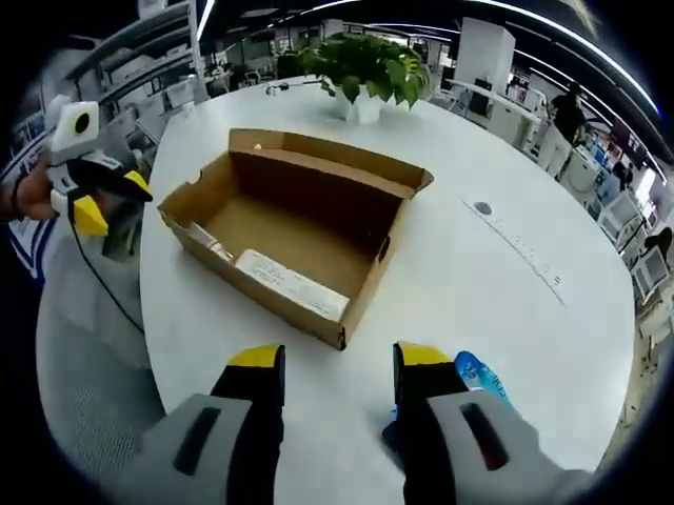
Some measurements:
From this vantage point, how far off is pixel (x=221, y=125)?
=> 25.2 inches
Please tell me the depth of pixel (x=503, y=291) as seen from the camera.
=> 9.8 inches
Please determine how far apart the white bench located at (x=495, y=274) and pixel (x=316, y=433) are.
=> 12.2 inches
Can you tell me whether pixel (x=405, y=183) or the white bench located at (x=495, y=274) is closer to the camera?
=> The white bench located at (x=495, y=274)
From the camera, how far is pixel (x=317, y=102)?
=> 29.1 inches
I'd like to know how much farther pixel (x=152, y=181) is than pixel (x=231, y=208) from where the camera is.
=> 3.8 inches
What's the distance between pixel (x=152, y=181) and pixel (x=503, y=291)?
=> 32.4 inches
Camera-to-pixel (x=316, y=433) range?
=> 6.2 inches
